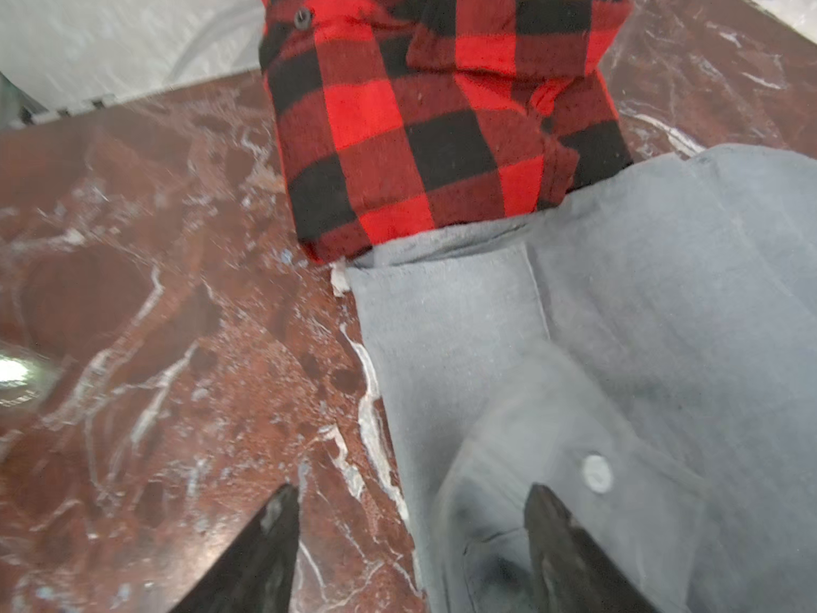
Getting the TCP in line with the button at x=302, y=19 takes 62 millimeters to the left and 130 millimeters up.
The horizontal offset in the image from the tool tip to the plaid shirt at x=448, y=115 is 24 millimeters to the right.
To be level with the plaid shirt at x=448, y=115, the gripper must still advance 147 millimeters.
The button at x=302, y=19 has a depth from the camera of 224 millimeters.
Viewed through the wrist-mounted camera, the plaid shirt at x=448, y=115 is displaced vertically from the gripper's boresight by 81 millimeters up.
